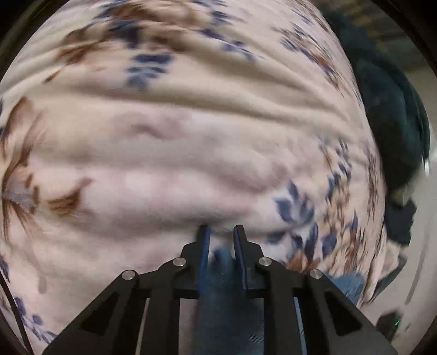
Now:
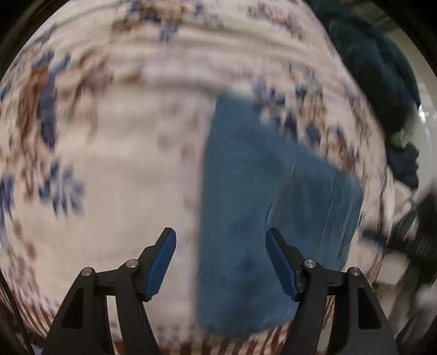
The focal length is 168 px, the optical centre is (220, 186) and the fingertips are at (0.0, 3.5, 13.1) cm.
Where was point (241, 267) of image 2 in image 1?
out of view
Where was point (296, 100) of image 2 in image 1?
[326, 200]
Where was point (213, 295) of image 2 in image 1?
out of view
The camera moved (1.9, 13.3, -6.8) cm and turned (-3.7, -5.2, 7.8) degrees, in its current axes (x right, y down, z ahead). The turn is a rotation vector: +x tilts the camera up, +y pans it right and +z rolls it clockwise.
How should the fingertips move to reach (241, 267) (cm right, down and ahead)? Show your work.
Match in image 1: out of view, so can't triangulate
Depth ≈ 16.3 cm
Right of the camera ≈ 2.2 cm
Down from the camera ≈ 8.7 cm
From the fingertips = (right, down, depth) - fingertips = (2.2, 8.7, 16.3) - (0.0, 3.5, 13.1) = (2.2, 5.2, 3.2) cm
Between the fingers? no
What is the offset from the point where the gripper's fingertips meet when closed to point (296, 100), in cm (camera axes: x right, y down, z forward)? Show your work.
Match in image 1: (326, 200)
Lens distortion: too large to triangulate
Depth ≈ 23.2 cm
Right of the camera ≈ 12.7 cm
Down from the camera ≈ -14.4 cm
From the fingertips = (right, down, depth) - fingertips = (12.7, -14.4, 23.2) - (0.0, 3.5, 13.1) = (12.7, -17.9, 10.1) cm
Between the fingers? no
